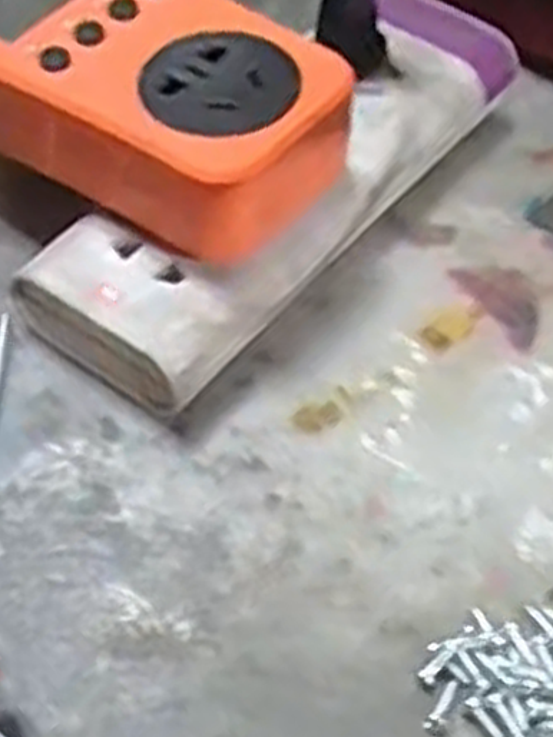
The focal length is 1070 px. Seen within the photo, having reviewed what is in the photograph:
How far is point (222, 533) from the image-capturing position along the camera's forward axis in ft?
0.94

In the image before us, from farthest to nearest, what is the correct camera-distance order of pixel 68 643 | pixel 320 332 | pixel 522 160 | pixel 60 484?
pixel 522 160 → pixel 320 332 → pixel 60 484 → pixel 68 643

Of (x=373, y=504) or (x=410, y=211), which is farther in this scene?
(x=410, y=211)

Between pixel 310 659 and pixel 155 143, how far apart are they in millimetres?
139

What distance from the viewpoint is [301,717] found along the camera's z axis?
256 millimetres

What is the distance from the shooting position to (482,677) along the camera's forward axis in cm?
26.0

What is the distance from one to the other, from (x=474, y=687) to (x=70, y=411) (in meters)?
0.14

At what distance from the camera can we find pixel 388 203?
35.0cm

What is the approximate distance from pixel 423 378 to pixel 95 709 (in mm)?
137

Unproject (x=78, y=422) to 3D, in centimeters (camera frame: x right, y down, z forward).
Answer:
(-5.7, 1.6, 30.5)

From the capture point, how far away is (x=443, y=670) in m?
0.26

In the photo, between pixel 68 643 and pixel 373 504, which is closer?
pixel 68 643

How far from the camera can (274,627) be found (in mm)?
270

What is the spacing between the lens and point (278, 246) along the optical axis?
310 millimetres

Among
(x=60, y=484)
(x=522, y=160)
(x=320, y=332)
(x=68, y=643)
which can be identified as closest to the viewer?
(x=68, y=643)

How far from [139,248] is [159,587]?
9.7 centimetres

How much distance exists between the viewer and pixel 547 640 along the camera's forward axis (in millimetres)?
269

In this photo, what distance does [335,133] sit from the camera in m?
0.30

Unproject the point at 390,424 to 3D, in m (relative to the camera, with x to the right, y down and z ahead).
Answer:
(0.032, 0.016, 0.311)

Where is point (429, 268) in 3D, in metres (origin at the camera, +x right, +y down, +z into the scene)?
(0.047, -0.030, 0.349)

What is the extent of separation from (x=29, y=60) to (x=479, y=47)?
150 millimetres
